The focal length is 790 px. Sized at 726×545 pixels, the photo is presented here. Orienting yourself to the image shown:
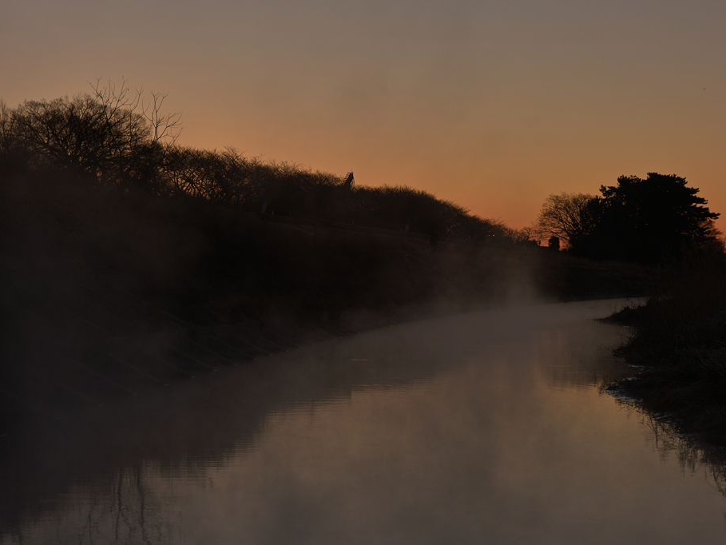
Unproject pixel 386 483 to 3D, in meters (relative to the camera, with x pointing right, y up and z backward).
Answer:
(0.25, -2.24, -8.46)

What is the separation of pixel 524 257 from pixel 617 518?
67.9 meters

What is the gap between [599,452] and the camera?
1023 centimetres

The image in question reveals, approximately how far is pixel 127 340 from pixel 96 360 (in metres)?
1.54

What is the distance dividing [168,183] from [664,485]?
3927 centimetres

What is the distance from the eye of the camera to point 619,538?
671 cm

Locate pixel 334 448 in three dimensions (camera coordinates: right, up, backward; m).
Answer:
(-0.37, -2.24, -10.11)

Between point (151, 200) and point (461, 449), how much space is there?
22590 millimetres

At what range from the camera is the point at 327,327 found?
89.4 ft

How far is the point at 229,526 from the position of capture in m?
6.91

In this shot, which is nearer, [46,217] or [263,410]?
[263,410]

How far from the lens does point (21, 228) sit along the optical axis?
1868 cm

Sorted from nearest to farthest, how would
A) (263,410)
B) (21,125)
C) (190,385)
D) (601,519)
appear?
(601,519), (263,410), (190,385), (21,125)

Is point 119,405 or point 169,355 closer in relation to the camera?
point 119,405

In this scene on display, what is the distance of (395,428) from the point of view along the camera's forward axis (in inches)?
451

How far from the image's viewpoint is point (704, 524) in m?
7.19

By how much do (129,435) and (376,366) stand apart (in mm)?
8823

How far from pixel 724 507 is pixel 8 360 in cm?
986

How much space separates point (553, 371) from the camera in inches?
738

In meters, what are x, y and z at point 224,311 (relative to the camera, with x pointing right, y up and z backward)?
(-3.82, -1.07, -21.91)

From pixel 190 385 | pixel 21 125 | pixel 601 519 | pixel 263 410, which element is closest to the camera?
pixel 601 519

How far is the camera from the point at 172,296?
21524mm

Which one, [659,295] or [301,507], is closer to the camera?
[301,507]
